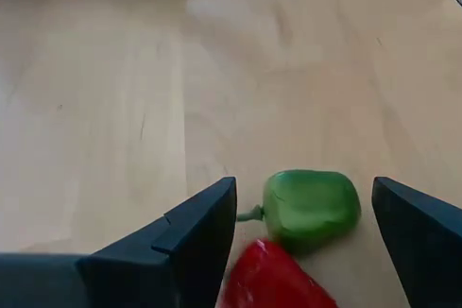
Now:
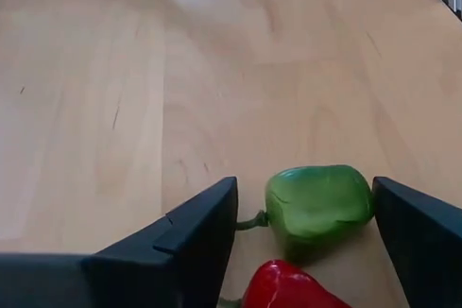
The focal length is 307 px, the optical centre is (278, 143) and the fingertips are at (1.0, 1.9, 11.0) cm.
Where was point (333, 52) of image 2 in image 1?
[342, 55]
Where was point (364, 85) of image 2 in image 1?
[372, 87]
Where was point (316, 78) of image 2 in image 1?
[326, 83]
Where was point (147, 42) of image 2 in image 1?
[168, 56]
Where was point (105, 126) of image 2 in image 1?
[133, 136]
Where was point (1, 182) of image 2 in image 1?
[47, 191]
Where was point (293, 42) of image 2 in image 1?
[303, 48]
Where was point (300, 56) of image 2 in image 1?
[311, 61]
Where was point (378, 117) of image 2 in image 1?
[386, 118]
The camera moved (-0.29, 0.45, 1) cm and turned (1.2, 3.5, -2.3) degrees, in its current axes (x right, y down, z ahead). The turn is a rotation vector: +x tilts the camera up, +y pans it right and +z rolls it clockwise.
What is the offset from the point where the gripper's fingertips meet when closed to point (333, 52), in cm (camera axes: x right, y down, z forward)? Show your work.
Same point in image 1: (342, 55)
Lens distortion: small
Without the rotation = (342, 55) rotated by (-1.2, -3.5, 2.3) degrees = (326, 65)
Shift in y = 65 − 52 = 13 px
Pixels from centre = 65 − 143 = -78 px
Depth = (focal length × move down − pixels from centre × move ahead) ÷ shift = (307 × 0.45 − (-78) × 1) ÷ 13 = (138.15 − (-78)) ÷ 13 = 216.15 ÷ 13 = 16.6 cm
Right of the camera = (x − centre x) × depth ÷ focal length = (333 − 278) × 16.6 ÷ 307 = 3.0 cm
Down from the camera = (y − centre y) × depth ÷ focal length = (52 − 143) × 16.6 ÷ 307 = -4.9 cm
From the fingertips = (right, down, depth) − fingertips = (3.0, -4.9, 16.6) − (1.0, 1.9, 11.0) = (2.0, -6.8, 5.6) cm
Is that point where the fingertips would close? no
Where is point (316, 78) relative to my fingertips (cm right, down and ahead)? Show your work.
Same point in image 1: (326, 83)
Lens distortion: small, but the shift is too small to rely on once the turn is undone
Depth ≈ 15.9 cm
Right of the camera = (x − centre x) × depth ÷ focal length = (316 − 278) × 15.9 ÷ 307 = 2.0 cm
Down from the camera = (y − centre y) × depth ÷ focal length = (78 − 143) × 15.9 ÷ 307 = -3.4 cm
From the fingertips = (right, down, depth) − fingertips = (2.0, -3.4, 15.9) − (1.0, 1.9, 11.0) = (1.0, -5.3, 4.9) cm
Is that point where the fingertips would close? no
